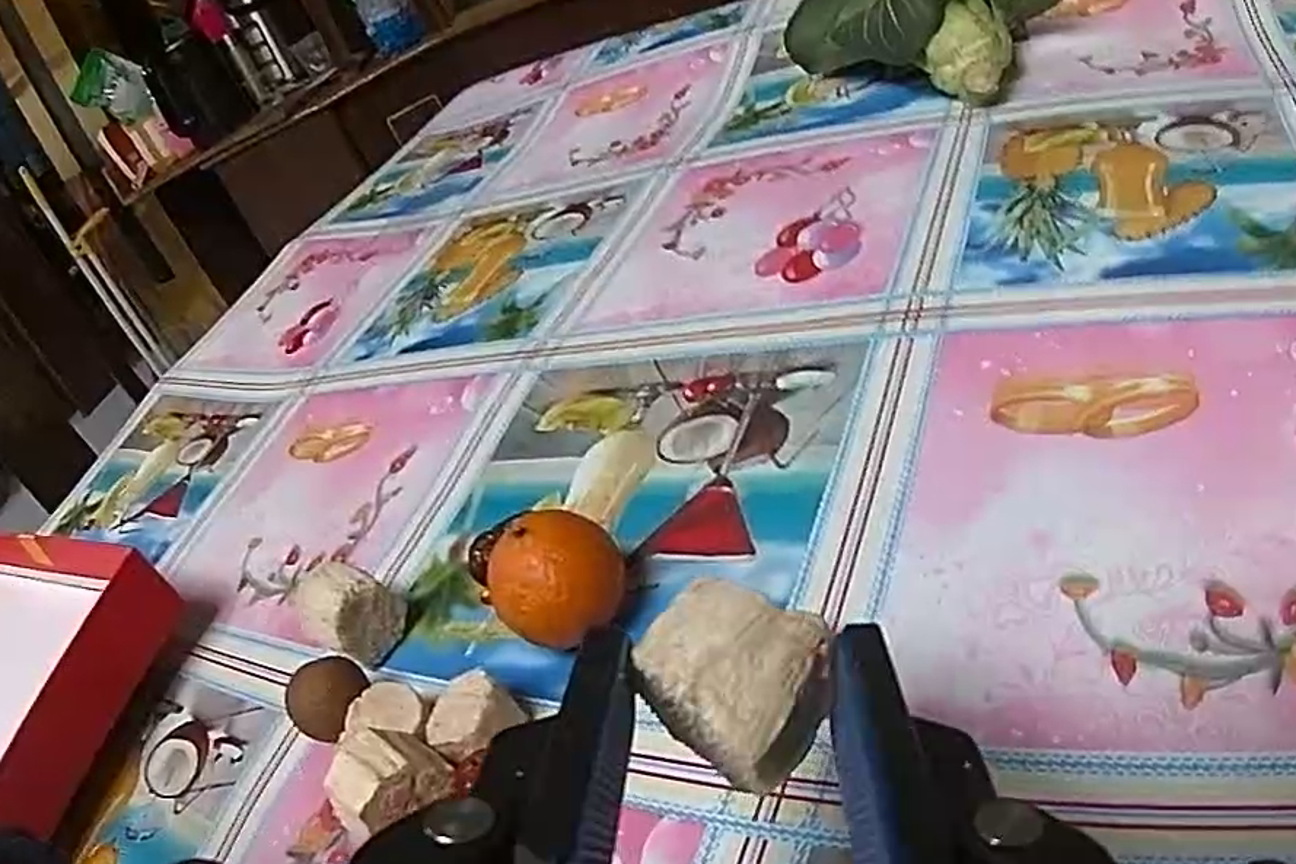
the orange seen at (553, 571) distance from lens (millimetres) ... 202
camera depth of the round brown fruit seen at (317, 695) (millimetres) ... 207
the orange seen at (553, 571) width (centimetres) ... 3.4
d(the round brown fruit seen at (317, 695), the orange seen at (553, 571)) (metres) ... 0.075
